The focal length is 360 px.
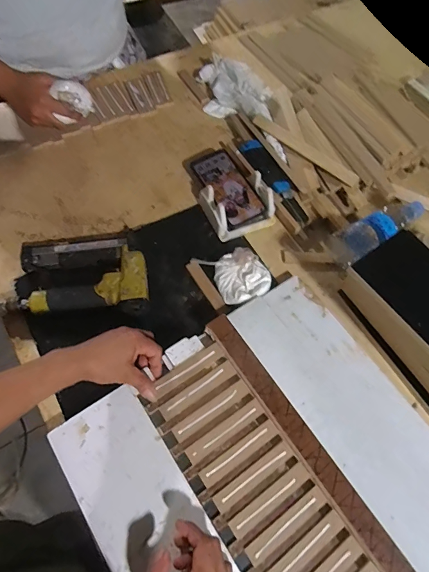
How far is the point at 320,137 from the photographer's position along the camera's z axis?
0.678 metres

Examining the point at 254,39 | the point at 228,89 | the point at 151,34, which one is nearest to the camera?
the point at 228,89

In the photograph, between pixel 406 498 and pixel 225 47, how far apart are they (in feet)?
3.368

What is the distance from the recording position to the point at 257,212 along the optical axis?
0.631 metres

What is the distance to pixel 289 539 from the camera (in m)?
0.419

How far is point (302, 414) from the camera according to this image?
47.8 centimetres

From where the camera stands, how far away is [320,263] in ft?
2.067

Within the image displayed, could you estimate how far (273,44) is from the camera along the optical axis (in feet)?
2.988

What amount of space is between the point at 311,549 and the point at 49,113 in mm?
770

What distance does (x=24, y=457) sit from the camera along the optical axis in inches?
44.39

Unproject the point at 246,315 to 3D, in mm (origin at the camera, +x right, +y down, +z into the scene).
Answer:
(48, 43, 539)

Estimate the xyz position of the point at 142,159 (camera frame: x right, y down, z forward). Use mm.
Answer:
(-142, -249, 711)

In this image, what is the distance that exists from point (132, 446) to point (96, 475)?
53 millimetres

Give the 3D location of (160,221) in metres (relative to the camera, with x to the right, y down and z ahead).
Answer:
(-0.097, -0.115, 0.645)

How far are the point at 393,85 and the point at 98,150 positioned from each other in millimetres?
670

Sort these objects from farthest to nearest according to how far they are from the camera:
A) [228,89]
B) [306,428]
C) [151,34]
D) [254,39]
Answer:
[151,34] > [254,39] > [228,89] > [306,428]

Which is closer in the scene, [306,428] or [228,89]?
[306,428]

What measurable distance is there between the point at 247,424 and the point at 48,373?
252 millimetres

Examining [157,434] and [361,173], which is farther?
[361,173]

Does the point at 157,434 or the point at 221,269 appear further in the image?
the point at 221,269

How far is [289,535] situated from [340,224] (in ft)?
1.592

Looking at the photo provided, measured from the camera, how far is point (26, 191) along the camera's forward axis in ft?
2.099

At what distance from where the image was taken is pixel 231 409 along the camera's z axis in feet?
1.568
